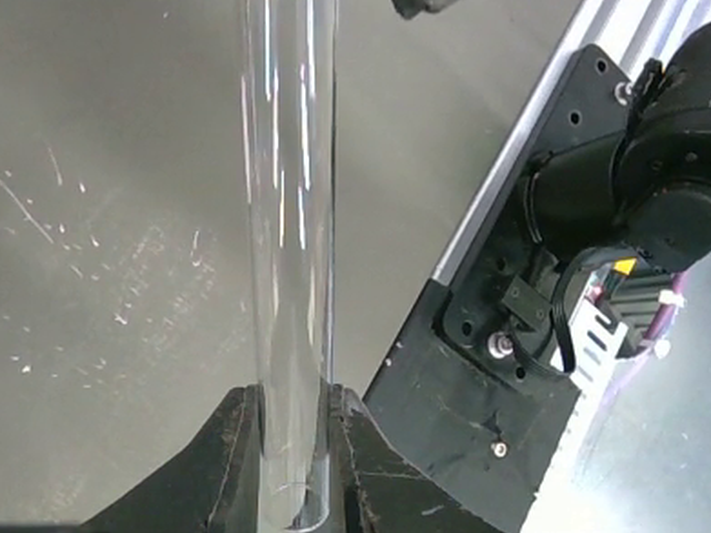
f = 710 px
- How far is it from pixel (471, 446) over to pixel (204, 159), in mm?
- My estimate is 193 mm.
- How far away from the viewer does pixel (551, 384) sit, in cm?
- 38.8 cm from the camera.
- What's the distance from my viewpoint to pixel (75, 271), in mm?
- Depth: 276 mm.
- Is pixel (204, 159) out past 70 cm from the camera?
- No.
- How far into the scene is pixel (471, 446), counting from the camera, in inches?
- Looks like 14.2 in.
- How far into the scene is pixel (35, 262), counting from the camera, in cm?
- Around 26.8 cm.
